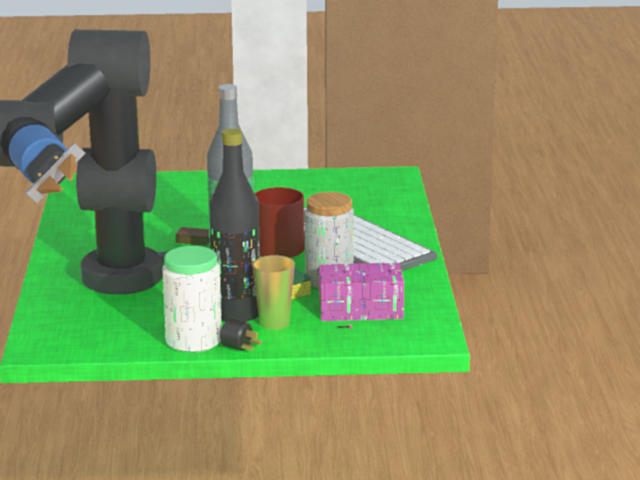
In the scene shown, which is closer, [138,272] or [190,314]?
[190,314]

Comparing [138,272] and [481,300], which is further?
[481,300]

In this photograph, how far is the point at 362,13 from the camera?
444.6 cm

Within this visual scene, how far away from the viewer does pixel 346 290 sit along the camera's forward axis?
267.3 centimetres

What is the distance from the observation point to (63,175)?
247.4 cm

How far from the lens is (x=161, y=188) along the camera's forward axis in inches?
126.79

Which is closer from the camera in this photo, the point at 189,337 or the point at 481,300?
the point at 189,337

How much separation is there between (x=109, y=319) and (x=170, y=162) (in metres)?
2.900

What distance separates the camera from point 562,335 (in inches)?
173.12

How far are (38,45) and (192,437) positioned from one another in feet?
10.568

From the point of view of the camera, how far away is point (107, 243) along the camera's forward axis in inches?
109.53

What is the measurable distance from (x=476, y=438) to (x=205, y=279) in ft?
4.965

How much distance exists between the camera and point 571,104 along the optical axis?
6.092 m

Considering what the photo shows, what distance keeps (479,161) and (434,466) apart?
43.11 inches

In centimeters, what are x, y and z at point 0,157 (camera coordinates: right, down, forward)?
(-48.0, -12.4, 259.9)

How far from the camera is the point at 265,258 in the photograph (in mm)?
2672

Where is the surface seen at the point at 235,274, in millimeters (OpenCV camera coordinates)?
(-130, 53, 2656)
